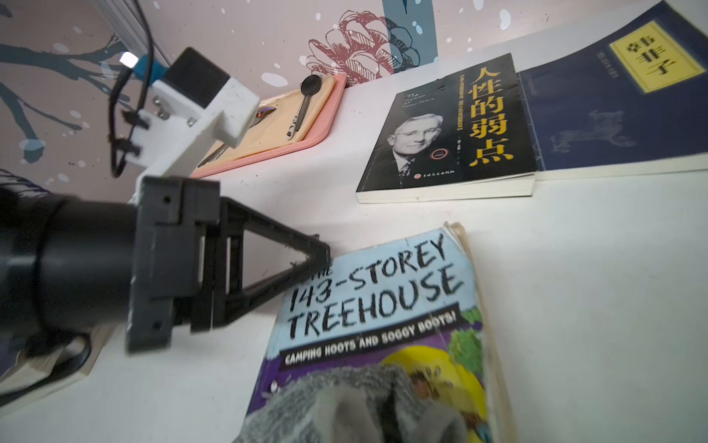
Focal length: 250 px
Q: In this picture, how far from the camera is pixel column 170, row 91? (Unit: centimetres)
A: Somewhere near 13.3 cm.
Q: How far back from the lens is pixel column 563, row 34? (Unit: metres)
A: Around 0.299 m.
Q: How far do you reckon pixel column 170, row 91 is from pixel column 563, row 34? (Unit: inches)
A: Just about 16.4 in.
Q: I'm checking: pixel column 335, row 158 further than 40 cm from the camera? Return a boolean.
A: False
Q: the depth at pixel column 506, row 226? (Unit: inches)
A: It's about 6.5 in away.
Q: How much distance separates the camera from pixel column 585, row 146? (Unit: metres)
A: Maybe 0.169 m.
